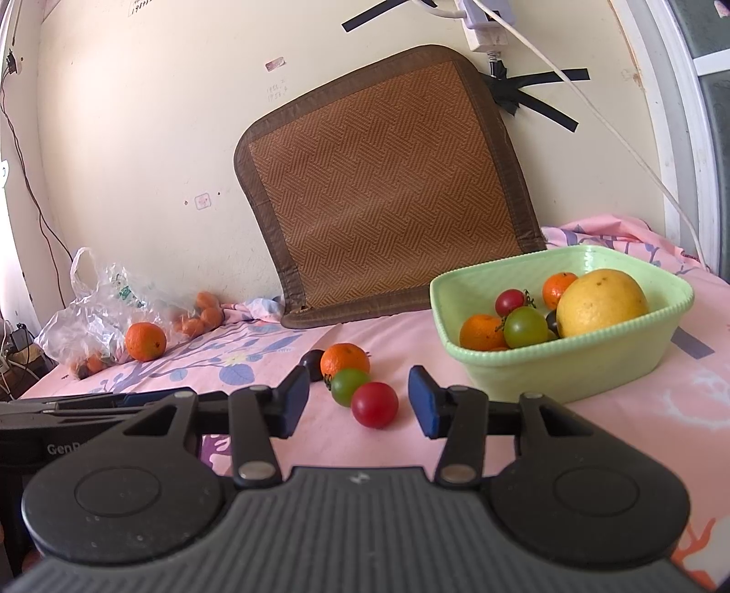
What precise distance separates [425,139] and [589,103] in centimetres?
21.9

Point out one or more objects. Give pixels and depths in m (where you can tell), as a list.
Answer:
- pink cloth (646, 414)
- dark plum (314, 359)
- green tomato (348, 386): 0.226 m
- green bowl (570, 365): 0.149 m
- big yellow fruit (601, 301): 0.153 m
- red tomato (374, 404): 0.199 m

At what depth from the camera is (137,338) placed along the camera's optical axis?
44.1cm

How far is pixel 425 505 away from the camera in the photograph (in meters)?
0.048

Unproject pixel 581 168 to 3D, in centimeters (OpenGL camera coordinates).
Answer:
(32.0, 17.7, -38.4)

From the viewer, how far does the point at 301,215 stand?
492 millimetres

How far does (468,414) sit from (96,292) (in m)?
0.655

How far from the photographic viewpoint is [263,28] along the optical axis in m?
0.408

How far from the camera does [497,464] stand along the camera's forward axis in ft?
0.435

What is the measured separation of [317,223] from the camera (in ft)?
1.597

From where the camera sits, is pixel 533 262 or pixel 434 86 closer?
pixel 533 262

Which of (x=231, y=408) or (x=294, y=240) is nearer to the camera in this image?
(x=231, y=408)

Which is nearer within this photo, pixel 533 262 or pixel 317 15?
pixel 533 262

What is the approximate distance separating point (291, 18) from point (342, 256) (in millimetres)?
395

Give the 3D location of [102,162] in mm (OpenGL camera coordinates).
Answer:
(-559, 288, -558)

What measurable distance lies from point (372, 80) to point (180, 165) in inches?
14.24

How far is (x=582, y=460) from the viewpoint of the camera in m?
0.052

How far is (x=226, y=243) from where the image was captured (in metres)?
0.552
